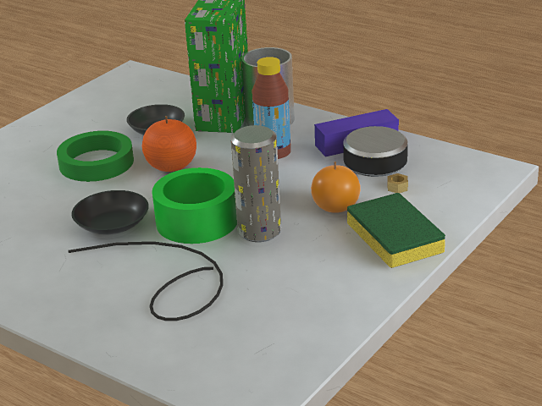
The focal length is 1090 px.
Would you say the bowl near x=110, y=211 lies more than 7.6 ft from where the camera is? No
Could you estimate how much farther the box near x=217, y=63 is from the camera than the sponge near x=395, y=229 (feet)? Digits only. 0.8
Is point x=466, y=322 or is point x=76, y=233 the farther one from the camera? point x=466, y=322
